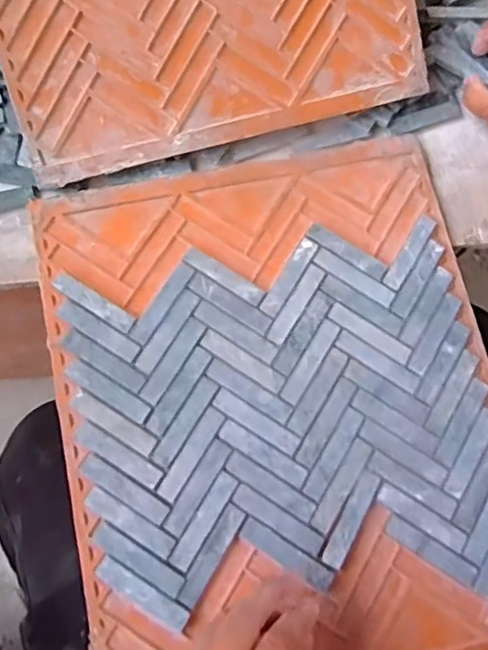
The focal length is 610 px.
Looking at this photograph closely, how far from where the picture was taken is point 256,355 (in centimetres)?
42.1

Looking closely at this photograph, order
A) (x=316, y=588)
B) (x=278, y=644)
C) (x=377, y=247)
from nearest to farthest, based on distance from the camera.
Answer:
1. (x=278, y=644)
2. (x=316, y=588)
3. (x=377, y=247)

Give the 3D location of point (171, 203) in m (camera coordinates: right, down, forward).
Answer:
(-0.053, -0.089, 0.438)

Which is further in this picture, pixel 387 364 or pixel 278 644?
pixel 387 364

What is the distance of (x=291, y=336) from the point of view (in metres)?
0.423

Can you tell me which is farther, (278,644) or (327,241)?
(327,241)

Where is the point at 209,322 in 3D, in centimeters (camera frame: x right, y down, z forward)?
(-2.4, -0.3, 42.2)

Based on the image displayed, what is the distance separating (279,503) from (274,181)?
0.735 ft

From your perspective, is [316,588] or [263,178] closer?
[316,588]

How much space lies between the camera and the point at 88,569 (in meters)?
0.396

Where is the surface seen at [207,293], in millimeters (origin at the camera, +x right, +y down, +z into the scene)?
(-25, -23, 425)

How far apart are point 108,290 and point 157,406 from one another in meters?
0.087

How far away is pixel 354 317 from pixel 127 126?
0.211 m

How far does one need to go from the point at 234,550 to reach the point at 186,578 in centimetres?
3.3

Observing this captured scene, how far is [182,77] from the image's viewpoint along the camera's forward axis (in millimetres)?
414

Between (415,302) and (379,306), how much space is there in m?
0.027

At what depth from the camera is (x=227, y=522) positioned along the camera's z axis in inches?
15.93

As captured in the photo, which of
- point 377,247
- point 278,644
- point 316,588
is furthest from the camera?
point 377,247

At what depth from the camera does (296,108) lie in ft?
1.407

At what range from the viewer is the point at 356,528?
0.405 meters

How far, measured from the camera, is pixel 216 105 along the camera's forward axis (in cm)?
42.3

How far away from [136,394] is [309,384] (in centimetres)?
11.7

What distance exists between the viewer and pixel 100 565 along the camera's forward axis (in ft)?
1.297
